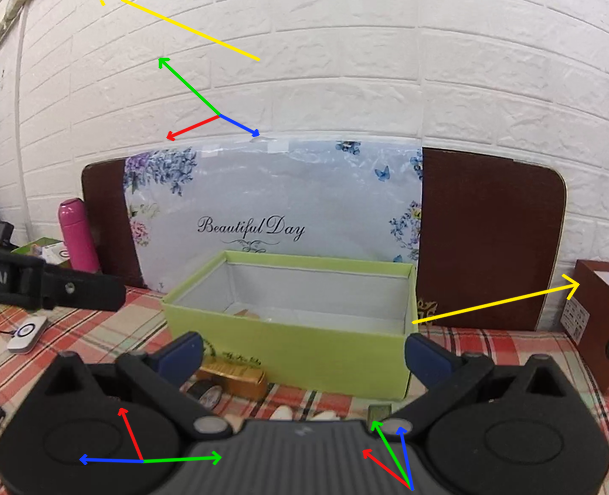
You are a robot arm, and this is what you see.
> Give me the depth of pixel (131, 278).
Around 56.5cm
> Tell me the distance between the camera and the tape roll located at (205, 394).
Around 28.2cm
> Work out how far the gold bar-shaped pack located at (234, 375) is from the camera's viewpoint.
Around 30.2cm
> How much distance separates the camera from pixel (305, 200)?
Around 41.4cm
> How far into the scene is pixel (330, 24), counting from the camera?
Around 34.5cm
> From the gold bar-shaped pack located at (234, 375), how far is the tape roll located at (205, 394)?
Around 3.7cm
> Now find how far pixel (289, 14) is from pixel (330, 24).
Around 6.2cm
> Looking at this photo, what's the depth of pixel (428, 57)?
Around 32.9cm
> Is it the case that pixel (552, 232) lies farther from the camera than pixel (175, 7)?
No
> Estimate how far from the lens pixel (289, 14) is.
Around 35.1cm
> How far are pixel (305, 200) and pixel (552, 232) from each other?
Around 34.7cm
